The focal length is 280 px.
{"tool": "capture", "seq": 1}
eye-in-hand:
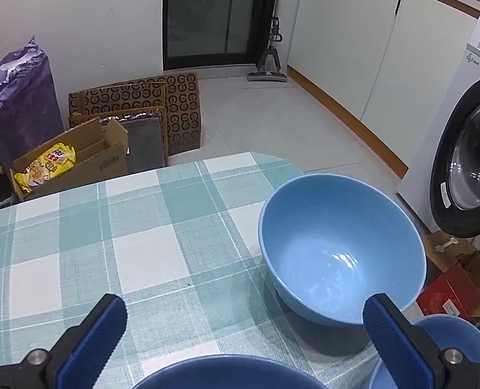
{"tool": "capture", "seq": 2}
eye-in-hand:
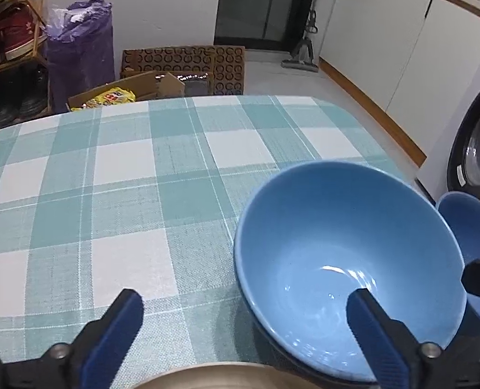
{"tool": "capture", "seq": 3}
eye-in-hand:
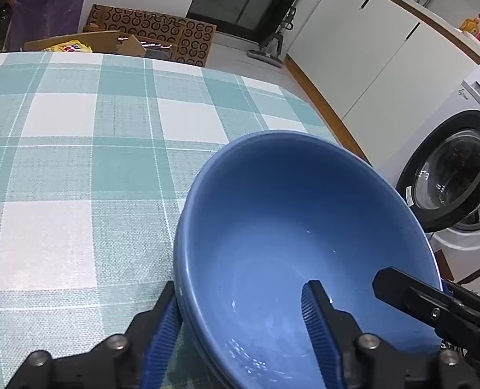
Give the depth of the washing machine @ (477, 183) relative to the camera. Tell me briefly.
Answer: 55.1 cm or so.
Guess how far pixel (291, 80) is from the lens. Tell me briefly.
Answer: The camera is 177.9 cm from pixel (291, 80).
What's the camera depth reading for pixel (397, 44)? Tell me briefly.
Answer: I'd say 110.6 cm.
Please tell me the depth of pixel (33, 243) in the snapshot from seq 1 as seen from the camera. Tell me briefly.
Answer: I'd estimate 29.3 cm.
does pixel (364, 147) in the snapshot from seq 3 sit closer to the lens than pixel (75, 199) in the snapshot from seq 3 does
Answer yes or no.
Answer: no
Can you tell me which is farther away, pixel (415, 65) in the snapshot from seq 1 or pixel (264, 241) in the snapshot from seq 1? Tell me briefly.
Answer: Pixel (415, 65) in the snapshot from seq 1.
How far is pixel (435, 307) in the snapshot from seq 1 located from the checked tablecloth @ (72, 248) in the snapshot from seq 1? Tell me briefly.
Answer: Best guess: 93.8 cm.
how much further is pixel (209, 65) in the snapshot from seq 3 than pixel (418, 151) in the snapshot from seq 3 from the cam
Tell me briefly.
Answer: Pixel (209, 65) in the snapshot from seq 3 is 48.4 cm farther back.
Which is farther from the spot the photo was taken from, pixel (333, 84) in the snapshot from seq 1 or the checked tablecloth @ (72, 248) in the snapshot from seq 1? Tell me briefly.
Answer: Pixel (333, 84) in the snapshot from seq 1.
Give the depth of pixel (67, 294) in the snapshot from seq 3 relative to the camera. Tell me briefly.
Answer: 15.3 cm, roughly.
